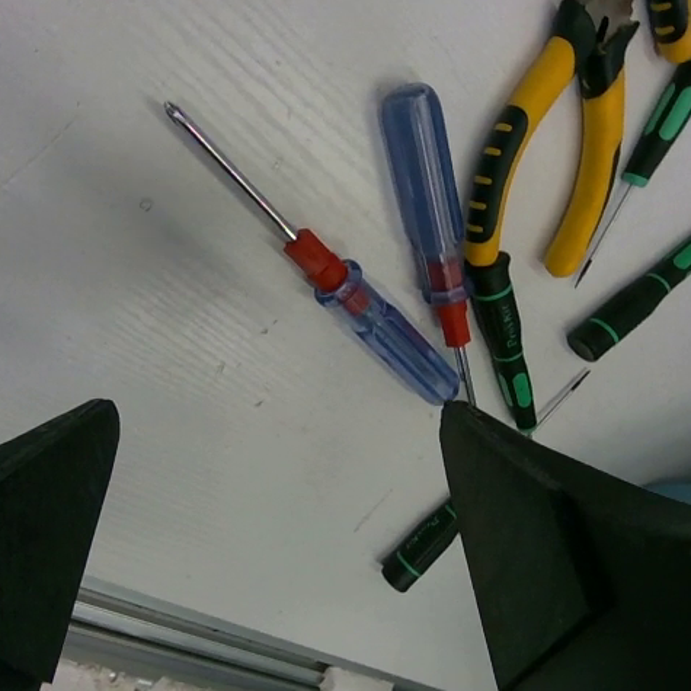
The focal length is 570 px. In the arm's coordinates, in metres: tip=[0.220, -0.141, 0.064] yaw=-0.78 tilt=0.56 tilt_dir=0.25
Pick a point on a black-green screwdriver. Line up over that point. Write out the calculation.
Black-green screwdriver: pixel (639, 298)
Spot straight below the gripper: (225, 320)
Gap right in the image ≈ 0.192 m
Gap up in the image ≈ -0.010 m, after correcting for the viewing angle (in raw pixels, the point is above the landing spot)
Image right, in the arm's axes = (cos(yaw), sin(yaw)) = (cos(-0.78), sin(-0.78)) = (0.711, -0.703)
Image up, in the arm's axes = (-sin(yaw), cos(yaw)) = (0.703, 0.711)
Move = gap right × image right + gap up × image up = 0.192 × (0.711, -0.703) + (-0.010) × (0.703, 0.711) = (0.129, -0.142) m
Target = tip + move = (0.220, -0.141) + (0.129, -0.142) = (0.349, -0.283) m
Length of the move = √(0.129² + (-0.142)²) = 0.192 m
Lined up to begin with (within 0.02 m)? 0.192 ≥ 0.02, so no
